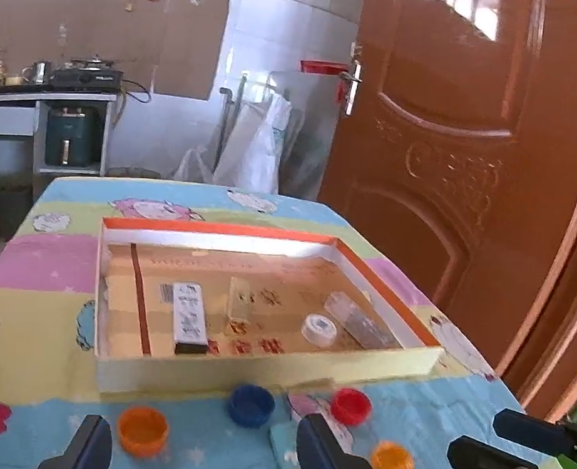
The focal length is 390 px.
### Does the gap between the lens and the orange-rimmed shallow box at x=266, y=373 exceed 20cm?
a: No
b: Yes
b

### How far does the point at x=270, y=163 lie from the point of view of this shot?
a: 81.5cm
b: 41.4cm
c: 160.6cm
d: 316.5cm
c

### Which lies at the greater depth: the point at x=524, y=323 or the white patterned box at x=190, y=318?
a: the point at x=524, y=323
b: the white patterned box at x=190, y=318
a

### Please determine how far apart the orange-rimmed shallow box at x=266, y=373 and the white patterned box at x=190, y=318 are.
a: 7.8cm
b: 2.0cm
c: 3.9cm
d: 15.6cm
a

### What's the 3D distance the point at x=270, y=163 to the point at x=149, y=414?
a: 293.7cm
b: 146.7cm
b

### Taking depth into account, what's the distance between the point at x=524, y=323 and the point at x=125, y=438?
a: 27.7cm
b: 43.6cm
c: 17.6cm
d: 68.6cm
d

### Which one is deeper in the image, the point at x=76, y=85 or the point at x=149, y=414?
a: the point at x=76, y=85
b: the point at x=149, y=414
a

